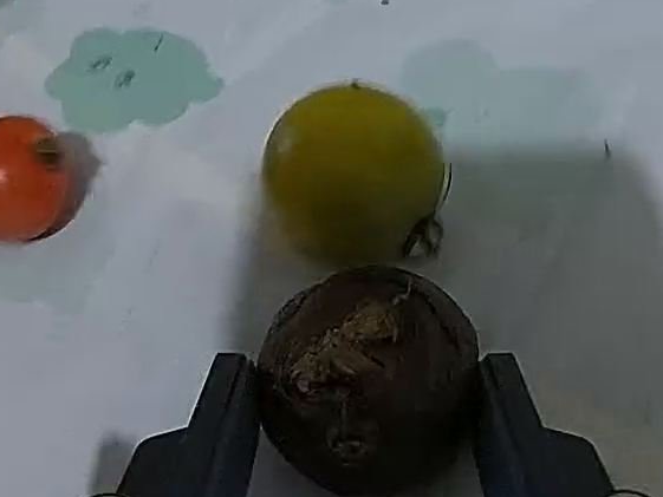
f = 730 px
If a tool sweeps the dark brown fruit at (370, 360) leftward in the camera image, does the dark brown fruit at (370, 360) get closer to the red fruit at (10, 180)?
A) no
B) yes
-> B
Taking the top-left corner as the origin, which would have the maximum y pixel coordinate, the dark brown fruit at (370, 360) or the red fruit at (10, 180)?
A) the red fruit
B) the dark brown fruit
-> B
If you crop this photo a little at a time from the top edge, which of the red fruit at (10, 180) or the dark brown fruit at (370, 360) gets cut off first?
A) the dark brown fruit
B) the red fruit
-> B
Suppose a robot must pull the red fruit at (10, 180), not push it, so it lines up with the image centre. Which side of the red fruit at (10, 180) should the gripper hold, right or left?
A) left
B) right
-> B
